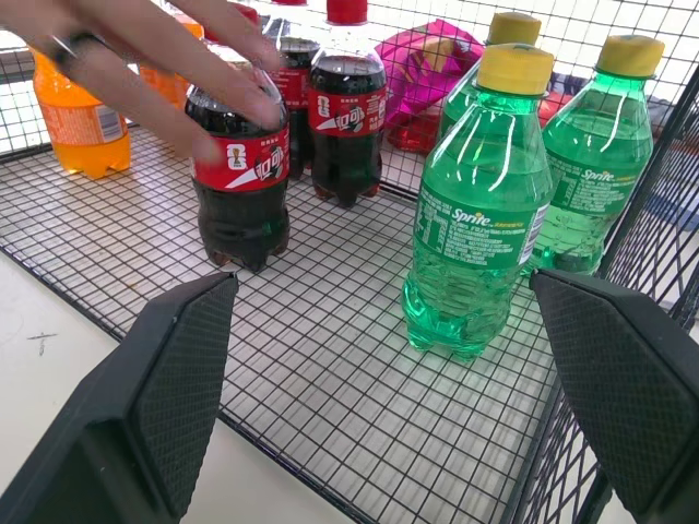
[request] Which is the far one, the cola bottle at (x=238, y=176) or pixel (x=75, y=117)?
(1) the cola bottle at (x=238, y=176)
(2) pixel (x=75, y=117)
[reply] (2) pixel (x=75, y=117)
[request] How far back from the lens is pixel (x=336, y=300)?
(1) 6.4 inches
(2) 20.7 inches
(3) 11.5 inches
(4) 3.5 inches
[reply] (3) 11.5 inches
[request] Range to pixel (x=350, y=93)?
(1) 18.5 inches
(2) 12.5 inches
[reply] (2) 12.5 inches
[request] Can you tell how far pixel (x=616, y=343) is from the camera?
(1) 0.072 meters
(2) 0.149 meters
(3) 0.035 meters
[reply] (1) 0.072 meters
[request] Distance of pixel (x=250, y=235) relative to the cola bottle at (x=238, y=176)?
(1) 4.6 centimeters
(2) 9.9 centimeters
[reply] (1) 4.6 centimeters
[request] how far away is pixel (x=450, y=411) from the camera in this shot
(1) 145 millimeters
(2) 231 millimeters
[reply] (2) 231 millimeters
